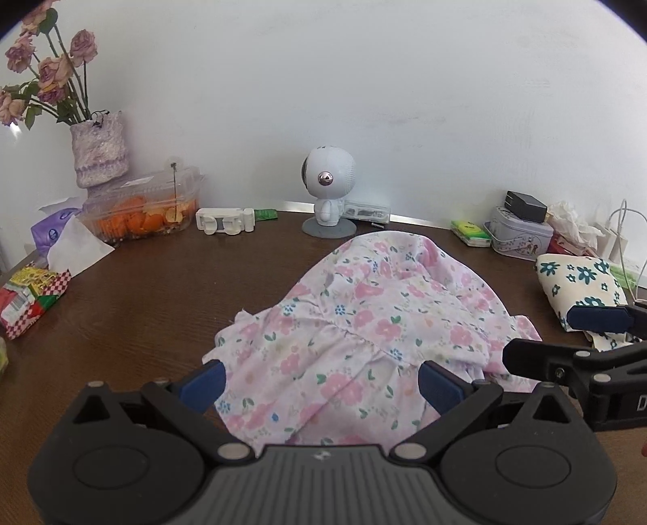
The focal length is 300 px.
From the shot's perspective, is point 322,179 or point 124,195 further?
point 124,195

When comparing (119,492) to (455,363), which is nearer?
(119,492)

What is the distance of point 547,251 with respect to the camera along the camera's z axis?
0.411 m

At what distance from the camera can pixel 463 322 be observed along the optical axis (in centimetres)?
21.8

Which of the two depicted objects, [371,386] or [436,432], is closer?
[436,432]

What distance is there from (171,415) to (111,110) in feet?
2.455

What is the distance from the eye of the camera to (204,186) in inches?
21.53

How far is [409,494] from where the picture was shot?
1.80 inches

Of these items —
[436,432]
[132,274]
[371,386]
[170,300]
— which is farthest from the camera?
[132,274]

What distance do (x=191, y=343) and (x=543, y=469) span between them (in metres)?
0.282

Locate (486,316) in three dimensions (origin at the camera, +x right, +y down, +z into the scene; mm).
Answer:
(150, 22, 248)

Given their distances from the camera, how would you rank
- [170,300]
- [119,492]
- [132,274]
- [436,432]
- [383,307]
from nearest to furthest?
[119,492], [436,432], [383,307], [170,300], [132,274]

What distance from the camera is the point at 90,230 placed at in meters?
0.410

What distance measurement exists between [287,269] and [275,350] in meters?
0.184

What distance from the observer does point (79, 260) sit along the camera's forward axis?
0.373 m

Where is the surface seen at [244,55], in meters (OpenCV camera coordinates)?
(-0.136, -0.410, 0.388)

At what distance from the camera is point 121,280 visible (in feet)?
1.137

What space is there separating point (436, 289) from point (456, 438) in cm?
20.8

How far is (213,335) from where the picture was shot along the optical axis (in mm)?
275

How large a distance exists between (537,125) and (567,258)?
24.1cm

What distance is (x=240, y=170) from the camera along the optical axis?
1.700 ft

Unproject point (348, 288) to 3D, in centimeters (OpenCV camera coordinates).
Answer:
(2.0, -0.3, 23.5)

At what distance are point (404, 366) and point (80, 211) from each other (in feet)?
1.885
